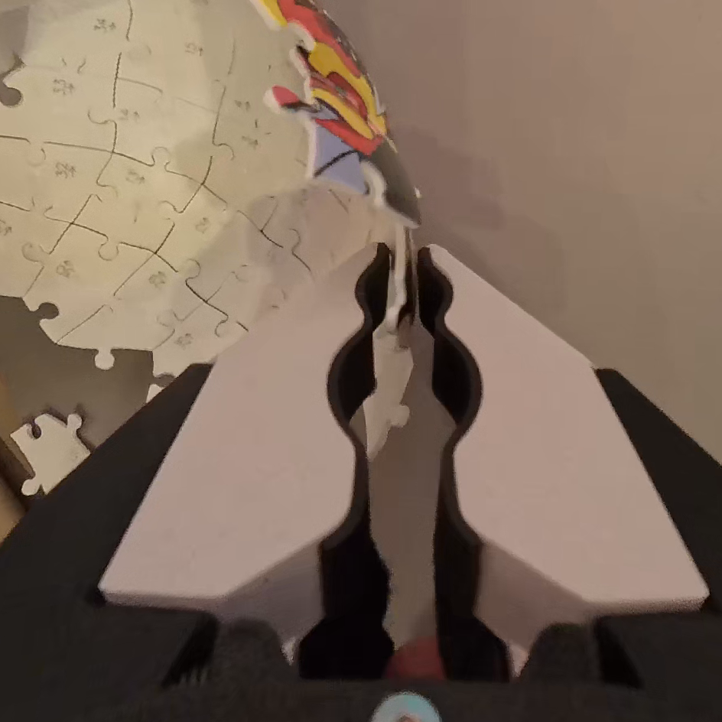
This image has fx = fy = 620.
- Give the depth of the point at x=198, y=382 relative to the camera. (Unit: centimeters) Number only.
= 9.4
- Measured from the camera, is the point at x=300, y=57 farther than the point at x=474, y=554? Write 1 for yes and 0 for no.
= 1
- How far does the camera sit from the point at x=1, y=277? (Unit: centimeters) Number only.
= 17.5
- How far from the camera would you say the point at x=711, y=651 is? (Unit: centimeters) Number only.
= 6.0
